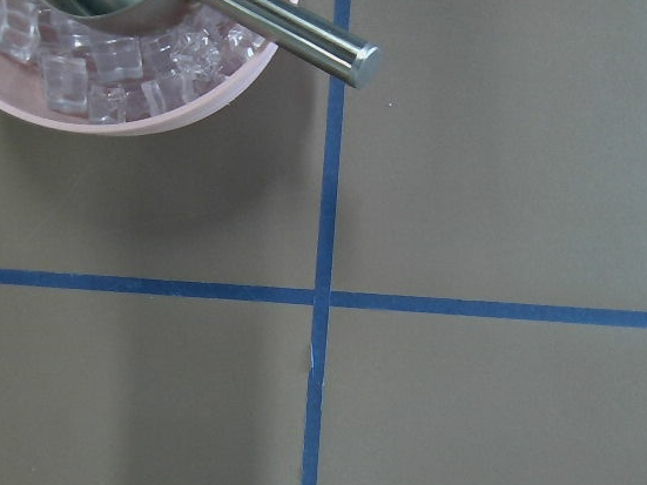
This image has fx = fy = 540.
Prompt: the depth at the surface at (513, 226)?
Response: Estimated at 34.5 centimeters.

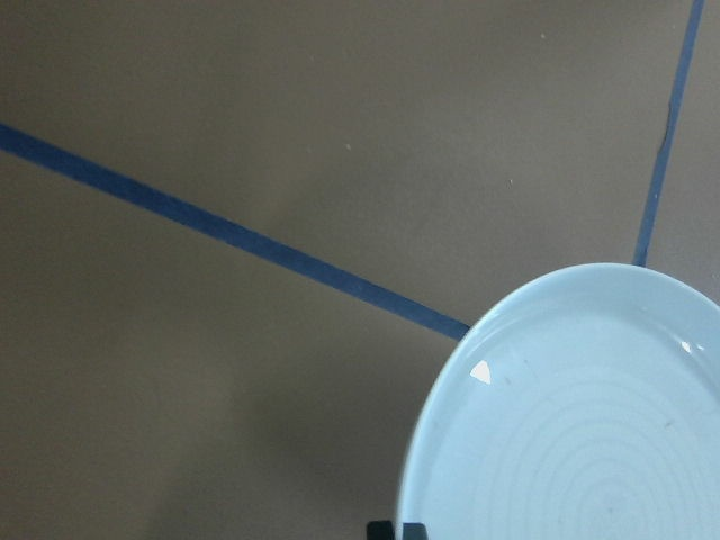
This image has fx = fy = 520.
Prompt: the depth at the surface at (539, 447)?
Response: Estimated at 19.0 centimeters.

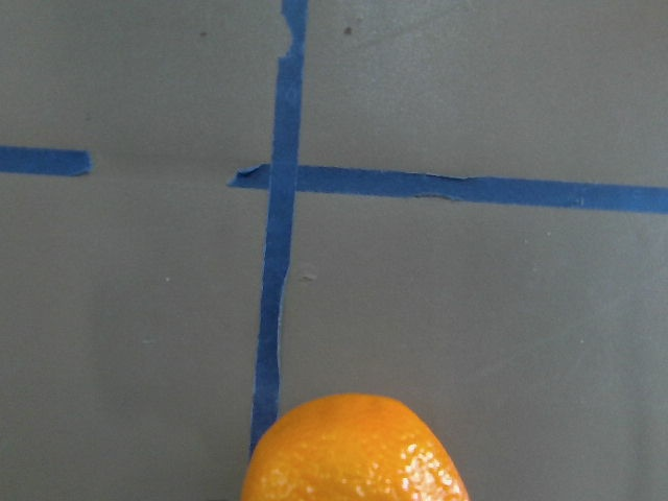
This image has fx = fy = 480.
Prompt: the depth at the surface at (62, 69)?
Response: Estimated at 18.2 centimeters.

